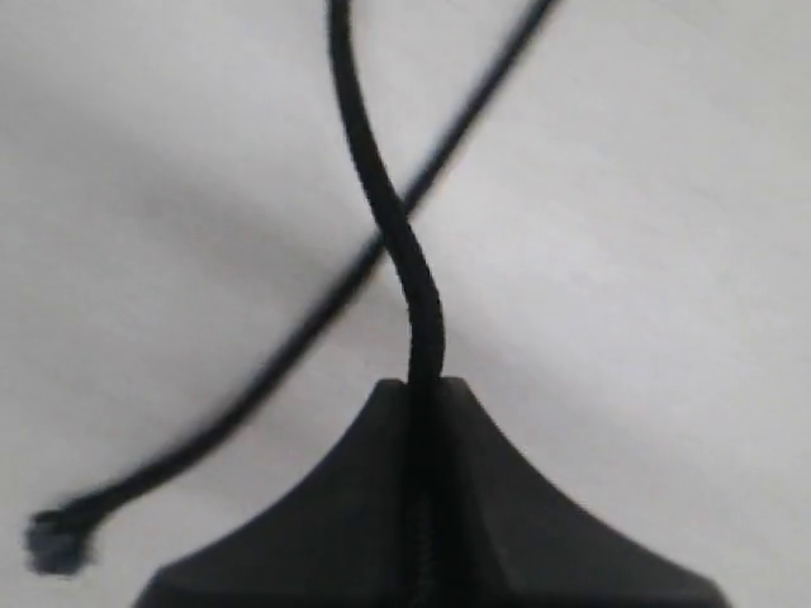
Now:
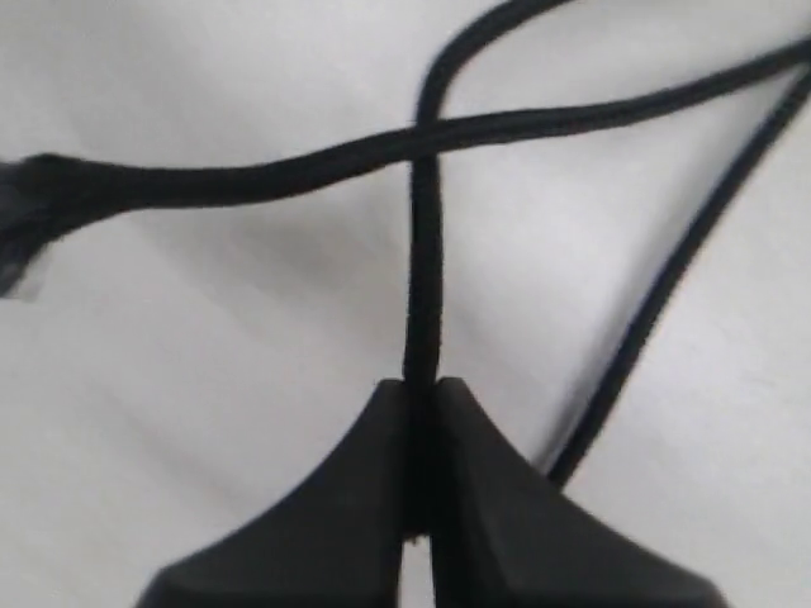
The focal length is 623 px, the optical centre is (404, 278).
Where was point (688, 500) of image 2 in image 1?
hidden
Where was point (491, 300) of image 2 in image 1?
[158, 298]
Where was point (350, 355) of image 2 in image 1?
[35, 376]
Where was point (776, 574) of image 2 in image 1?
hidden
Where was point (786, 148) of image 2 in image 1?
[384, 117]
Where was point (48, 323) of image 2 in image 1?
out of view
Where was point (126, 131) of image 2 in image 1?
out of view
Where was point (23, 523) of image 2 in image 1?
out of view
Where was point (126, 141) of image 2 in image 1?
out of view
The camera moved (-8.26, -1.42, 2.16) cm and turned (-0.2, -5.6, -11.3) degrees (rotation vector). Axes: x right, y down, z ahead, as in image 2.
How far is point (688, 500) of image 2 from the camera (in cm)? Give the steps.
Match in image 1: hidden, so can't triangulate
Estimated depth ≈ 19.6 cm
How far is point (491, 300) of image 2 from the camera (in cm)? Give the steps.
Match in image 1: (158, 298)
Lens distortion: small
Without the rotation = (158, 298) rotated by (0.2, 5.6, 11.3) degrees = (227, 254)
Parallax in x = 227 − 491 = -264 px
Pixels from centre = 227 − 404 = -177 px
Depth = (focal length × move right − pixels from centre × move ahead) / parallax = (623 × (-8.26) − (-177) × 2.16) / (-264) = (-5145.98 − (-382.32)) / (-264) = -4763.66 / (-264) = 18.0 cm
